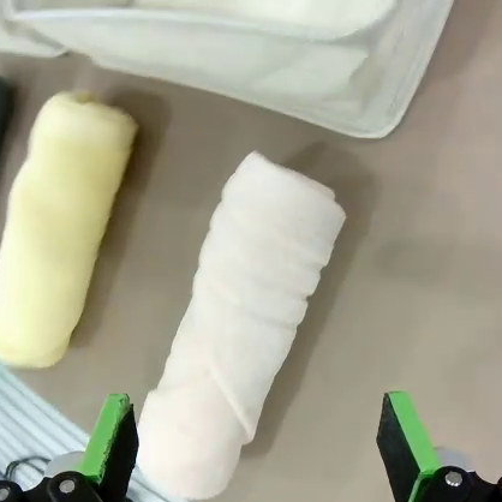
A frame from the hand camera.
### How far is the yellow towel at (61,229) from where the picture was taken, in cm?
That's 29.4 centimeters.

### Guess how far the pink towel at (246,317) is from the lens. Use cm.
24.5 centimeters, roughly.

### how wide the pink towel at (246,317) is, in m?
Close to 0.066 meters.

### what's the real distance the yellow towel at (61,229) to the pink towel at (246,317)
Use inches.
Approximately 6.3 inches.

